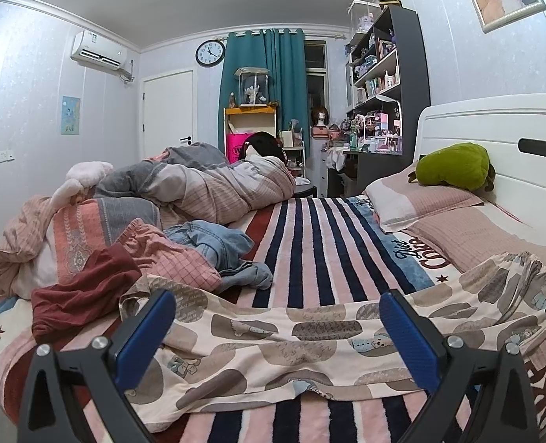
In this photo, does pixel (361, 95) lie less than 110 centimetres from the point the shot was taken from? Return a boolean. False
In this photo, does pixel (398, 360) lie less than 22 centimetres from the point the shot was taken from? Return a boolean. False
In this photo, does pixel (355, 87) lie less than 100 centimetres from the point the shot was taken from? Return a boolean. False
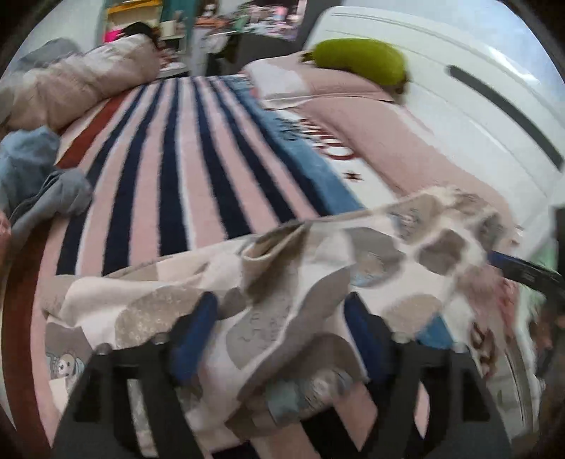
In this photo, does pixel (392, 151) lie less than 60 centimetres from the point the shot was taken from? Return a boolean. True
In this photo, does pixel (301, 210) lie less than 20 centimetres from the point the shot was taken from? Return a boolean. False
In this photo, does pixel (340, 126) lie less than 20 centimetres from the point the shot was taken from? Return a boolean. False
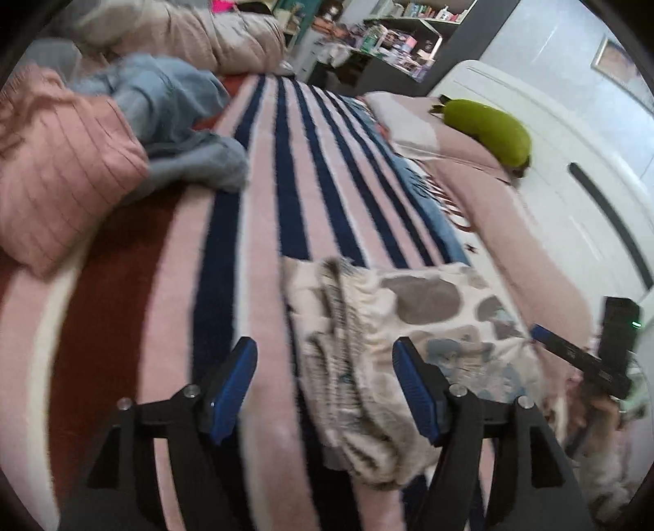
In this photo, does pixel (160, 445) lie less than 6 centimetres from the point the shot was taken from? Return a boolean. False
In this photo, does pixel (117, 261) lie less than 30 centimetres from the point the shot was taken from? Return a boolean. True
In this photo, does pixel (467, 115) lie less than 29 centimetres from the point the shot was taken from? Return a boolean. False
